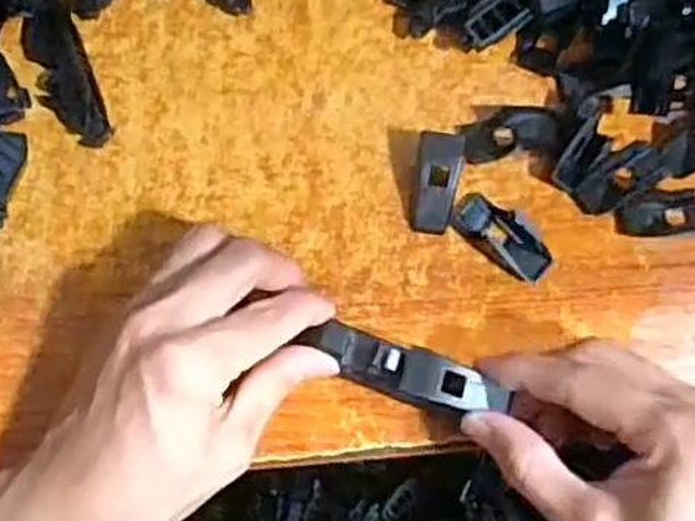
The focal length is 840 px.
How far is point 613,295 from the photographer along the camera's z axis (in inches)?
13.83

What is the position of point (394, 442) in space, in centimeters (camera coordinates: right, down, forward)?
(1.7, 6.8, 32.8)

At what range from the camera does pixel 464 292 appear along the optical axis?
34.6 cm

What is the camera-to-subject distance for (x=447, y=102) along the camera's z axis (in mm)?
368

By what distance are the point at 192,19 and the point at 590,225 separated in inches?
7.69

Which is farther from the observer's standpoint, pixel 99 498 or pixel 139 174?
pixel 139 174

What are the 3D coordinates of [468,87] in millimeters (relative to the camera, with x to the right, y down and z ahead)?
(53, -76, 370)

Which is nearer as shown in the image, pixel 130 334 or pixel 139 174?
pixel 130 334

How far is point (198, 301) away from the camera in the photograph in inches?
11.06

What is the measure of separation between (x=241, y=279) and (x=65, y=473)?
8.4cm

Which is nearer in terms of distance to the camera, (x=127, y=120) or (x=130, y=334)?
(x=130, y=334)

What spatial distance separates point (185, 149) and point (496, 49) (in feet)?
0.478

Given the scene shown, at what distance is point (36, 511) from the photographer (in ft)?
0.891

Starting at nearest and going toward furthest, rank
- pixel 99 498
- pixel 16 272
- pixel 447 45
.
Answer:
pixel 99 498, pixel 16 272, pixel 447 45

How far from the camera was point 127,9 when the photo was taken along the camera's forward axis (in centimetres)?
36.7

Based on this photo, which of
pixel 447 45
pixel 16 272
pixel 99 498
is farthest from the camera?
pixel 447 45

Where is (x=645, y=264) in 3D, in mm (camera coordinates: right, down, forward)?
(122, 1, 356)

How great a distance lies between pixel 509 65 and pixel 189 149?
0.147m

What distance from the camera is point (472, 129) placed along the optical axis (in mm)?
362

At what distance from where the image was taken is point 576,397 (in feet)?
0.940

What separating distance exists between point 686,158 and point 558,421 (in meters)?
0.130

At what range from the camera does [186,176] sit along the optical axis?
35.1cm

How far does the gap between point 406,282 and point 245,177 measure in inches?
3.17
